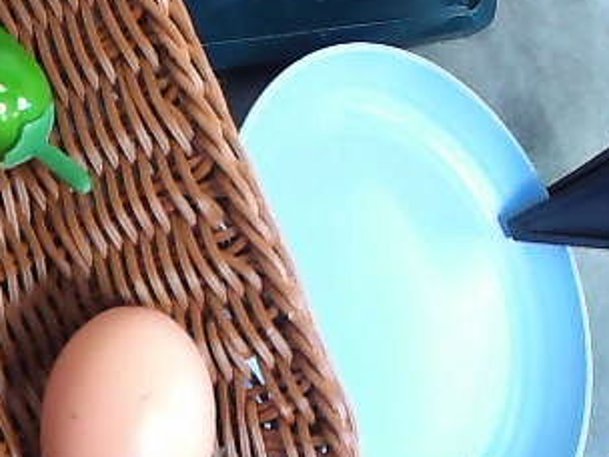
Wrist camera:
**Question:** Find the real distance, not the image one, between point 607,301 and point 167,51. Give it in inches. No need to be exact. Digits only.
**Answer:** 13

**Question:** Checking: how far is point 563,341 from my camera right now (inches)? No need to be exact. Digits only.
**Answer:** 16

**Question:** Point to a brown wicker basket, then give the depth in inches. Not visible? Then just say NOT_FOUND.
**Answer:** 243,255, 10 in

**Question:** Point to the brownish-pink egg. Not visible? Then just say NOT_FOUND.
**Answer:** 125,417

